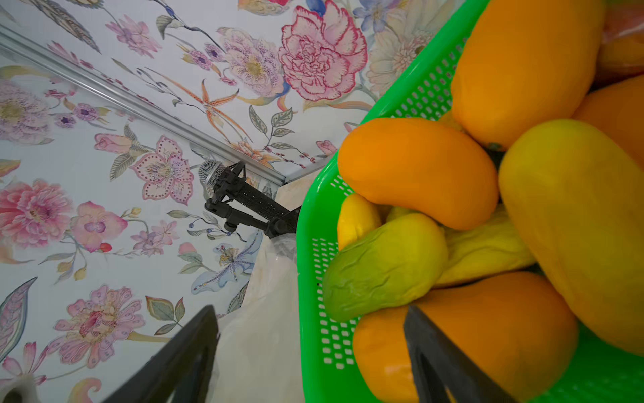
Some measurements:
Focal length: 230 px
the yellow mango near (571, 182) offset left or right of the gripper (inches): 4.9 to the right
the large orange mango near (412, 164) offset left or right of the gripper (inches): 2.8 to the right
the green basket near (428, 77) offset left or right of the gripper (inches): 4.3 to the right
camera-to-green basket distance (inches): 8.6
